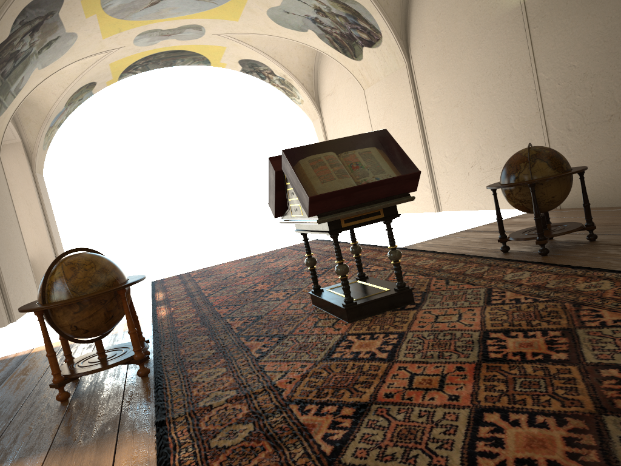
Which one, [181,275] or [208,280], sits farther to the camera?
[181,275]

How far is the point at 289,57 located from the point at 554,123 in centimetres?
1265

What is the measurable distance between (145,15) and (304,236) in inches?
481

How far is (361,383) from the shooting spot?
158 inches

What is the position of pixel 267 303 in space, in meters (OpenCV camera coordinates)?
(-0.63, 0.86, 7.78)

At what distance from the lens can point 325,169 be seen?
554cm

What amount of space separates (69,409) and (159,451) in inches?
74.2

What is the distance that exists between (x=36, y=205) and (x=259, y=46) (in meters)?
9.81

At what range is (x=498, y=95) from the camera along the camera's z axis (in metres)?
11.7

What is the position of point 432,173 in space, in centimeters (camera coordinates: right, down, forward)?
(343, -198, 1508)

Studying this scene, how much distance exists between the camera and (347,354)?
4730mm

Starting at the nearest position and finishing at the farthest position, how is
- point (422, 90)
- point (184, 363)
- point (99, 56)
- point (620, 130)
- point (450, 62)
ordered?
point (184, 363) < point (620, 130) < point (450, 62) < point (422, 90) < point (99, 56)

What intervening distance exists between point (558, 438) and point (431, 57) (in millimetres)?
12574

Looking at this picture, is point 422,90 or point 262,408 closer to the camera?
point 262,408

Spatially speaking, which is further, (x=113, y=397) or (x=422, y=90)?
(x=422, y=90)

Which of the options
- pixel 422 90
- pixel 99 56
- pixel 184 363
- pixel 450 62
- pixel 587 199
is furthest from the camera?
pixel 99 56

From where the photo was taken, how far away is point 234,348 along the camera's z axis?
5747 mm

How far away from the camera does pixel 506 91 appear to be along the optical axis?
1141 cm

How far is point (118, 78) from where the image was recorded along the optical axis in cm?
2112

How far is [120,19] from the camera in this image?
15.5m

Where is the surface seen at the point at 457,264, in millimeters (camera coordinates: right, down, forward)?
(2041, 284, 7463)

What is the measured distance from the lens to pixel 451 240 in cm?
976

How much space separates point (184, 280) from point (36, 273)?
30.9 ft
